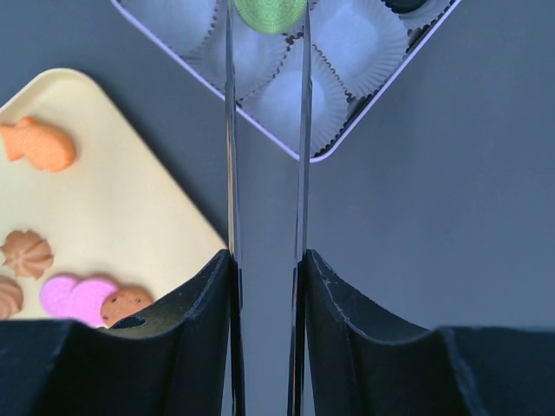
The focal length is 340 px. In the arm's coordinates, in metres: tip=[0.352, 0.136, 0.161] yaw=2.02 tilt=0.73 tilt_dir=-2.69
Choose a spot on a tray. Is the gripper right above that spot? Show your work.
Tray: at (113, 214)
Spot straight below the gripper: (271, 210)
Error right in the image ~ -0.136 m
Error up in the image ~ -0.004 m
Image right, in the arm's axes = (cos(yaw), sin(yaw)) = (cos(2.02), sin(2.02)) = (-0.434, 0.901)
Image up, in the arm's axes = (-sin(yaw), cos(yaw)) = (-0.901, -0.434)
Move = error right * image right + error up * image up = -0.136 * (-0.434, 0.901) + (-0.004) * (-0.901, -0.434) = (0.063, -0.121) m
Target = tip + move = (0.352, 0.136) + (0.063, -0.121) = (0.415, 0.015) m
Length of the move = sqrt(0.063**2 + (-0.121)**2) = 0.136 m
Lined up (within 0.02 m)? 0.136 >= 0.02, so no
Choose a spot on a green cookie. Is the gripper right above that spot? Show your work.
Green cookie: at (269, 16)
Spot straight below the gripper: (271, 210)
Error right in the image ~ -0.001 m
Error up in the image ~ 0.124 m
Image right, in the arm's axes = (cos(yaw), sin(yaw)) = (cos(2.02), sin(2.02)) = (-0.434, 0.901)
Image up, in the arm's axes = (-sin(yaw), cos(yaw)) = (-0.901, -0.434)
Move = error right * image right + error up * image up = -0.001 * (-0.434, 0.901) + 0.124 * (-0.901, -0.434) = (-0.111, -0.055) m
Target = tip + move = (0.352, 0.136) + (-0.111, -0.055) = (0.241, 0.081) m
Length of the move = sqrt((-0.111)**2 + (-0.055)**2) = 0.124 m
Lined up (within 0.02 m)? 0.124 >= 0.02, so no
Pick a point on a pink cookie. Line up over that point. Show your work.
Pink cookie: at (56, 289)
Spot straight below the gripper: (271, 210)
Error right in the image ~ -0.189 m
Error up in the image ~ -0.072 m
Image right, in the arm's axes = (cos(yaw), sin(yaw)) = (cos(2.02), sin(2.02)) = (-0.434, 0.901)
Image up, in the arm's axes = (-sin(yaw), cos(yaw)) = (-0.901, -0.434)
Move = error right * image right + error up * image up = -0.189 * (-0.434, 0.901) + (-0.072) * (-0.901, -0.434) = (0.147, -0.139) m
Target = tip + move = (0.352, 0.136) + (0.147, -0.139) = (0.499, -0.003) m
Length of the move = sqrt(0.147**2 + (-0.139)**2) = 0.202 m
Lined up already (within 0.02 m)? 0.202 >= 0.02, so no
